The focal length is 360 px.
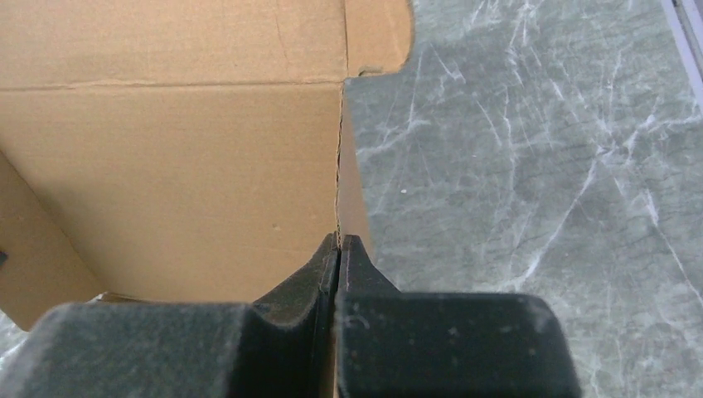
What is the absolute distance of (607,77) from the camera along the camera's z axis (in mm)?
345

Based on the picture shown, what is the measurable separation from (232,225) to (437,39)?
31.5cm

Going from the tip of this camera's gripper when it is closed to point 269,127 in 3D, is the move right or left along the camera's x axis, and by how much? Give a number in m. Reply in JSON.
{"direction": "left", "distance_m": 0.037}

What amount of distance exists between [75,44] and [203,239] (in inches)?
4.97

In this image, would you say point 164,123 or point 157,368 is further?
point 164,123

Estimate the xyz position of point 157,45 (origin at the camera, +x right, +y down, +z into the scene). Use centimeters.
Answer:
(-9.4, -7.1, 16.7)

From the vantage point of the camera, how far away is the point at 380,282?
9.2cm

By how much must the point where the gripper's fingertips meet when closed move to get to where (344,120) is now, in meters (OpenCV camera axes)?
(0.000, -0.053, 0.014)

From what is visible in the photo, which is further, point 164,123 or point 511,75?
point 511,75

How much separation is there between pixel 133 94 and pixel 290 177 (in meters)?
0.09

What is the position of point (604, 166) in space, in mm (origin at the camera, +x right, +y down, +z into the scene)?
(220, -28, 318)

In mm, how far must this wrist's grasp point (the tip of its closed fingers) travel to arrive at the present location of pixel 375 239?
193

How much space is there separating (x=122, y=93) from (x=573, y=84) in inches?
14.86

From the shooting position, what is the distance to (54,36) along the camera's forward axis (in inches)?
7.08

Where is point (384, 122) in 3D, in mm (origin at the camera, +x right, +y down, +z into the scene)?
(28, -80, 383)

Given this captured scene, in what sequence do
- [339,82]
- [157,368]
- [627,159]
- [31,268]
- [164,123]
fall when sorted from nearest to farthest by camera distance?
[157,368], [339,82], [164,123], [31,268], [627,159]

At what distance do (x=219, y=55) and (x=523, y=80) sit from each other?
31.1 centimetres

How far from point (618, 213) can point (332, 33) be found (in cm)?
29.2

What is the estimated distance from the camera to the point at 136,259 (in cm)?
26.9

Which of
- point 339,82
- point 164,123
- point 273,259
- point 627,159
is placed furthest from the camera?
point 627,159

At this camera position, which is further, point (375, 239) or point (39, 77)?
point (375, 239)

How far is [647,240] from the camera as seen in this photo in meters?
0.29

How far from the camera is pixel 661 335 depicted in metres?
0.27

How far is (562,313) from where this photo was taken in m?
0.29

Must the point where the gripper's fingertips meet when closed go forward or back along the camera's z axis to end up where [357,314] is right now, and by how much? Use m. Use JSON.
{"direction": "back", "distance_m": 0.116}

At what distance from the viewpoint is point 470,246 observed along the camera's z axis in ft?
1.05

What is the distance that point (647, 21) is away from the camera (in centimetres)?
35.6
